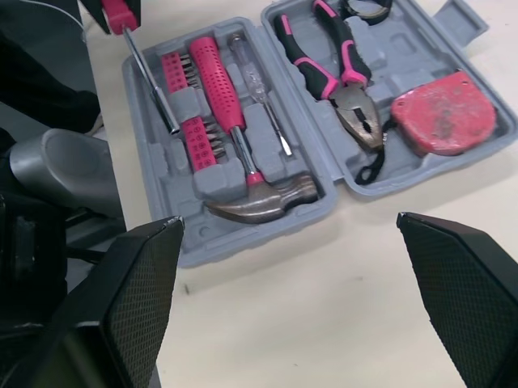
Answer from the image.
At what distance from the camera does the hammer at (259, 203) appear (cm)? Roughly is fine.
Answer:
About 21 cm
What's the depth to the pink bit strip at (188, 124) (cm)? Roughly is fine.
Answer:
About 24 cm
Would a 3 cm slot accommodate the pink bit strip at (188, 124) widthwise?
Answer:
Yes
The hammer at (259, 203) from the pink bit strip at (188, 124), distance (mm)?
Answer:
About 88 mm
